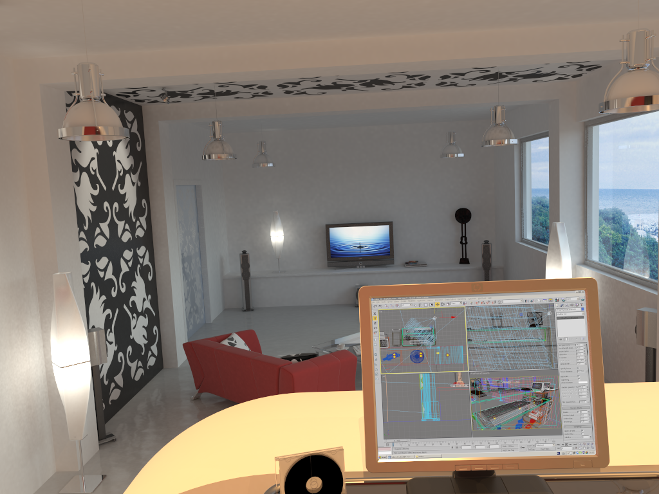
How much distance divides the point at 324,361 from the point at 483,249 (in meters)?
6.09

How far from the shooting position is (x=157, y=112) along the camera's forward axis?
738cm

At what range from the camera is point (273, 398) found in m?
1.77

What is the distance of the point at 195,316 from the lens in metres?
9.70

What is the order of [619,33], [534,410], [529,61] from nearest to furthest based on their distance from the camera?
[534,410] → [619,33] → [529,61]

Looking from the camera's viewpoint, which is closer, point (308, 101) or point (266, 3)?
point (266, 3)

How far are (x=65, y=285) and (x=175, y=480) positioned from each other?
3553 millimetres

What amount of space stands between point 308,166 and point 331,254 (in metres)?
1.84

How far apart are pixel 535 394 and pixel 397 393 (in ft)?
0.86

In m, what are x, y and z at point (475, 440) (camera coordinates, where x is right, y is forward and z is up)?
(0.28, 1.09, -0.37)

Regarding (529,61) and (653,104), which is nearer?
(653,104)

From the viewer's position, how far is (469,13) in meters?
3.93

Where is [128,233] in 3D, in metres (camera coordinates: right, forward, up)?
(-2.39, 6.77, 0.16)

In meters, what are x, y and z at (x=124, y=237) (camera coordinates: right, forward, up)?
(-2.39, 6.66, 0.11)

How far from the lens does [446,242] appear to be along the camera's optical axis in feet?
38.3

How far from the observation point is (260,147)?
359 inches

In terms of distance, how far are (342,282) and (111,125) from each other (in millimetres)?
8362

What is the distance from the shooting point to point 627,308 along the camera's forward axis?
598 cm

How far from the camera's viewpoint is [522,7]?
12.6 ft

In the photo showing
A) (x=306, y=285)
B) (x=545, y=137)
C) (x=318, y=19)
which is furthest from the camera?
(x=306, y=285)

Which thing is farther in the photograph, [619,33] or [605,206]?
[605,206]

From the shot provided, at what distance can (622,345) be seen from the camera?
6.12 m

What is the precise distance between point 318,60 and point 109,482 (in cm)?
386
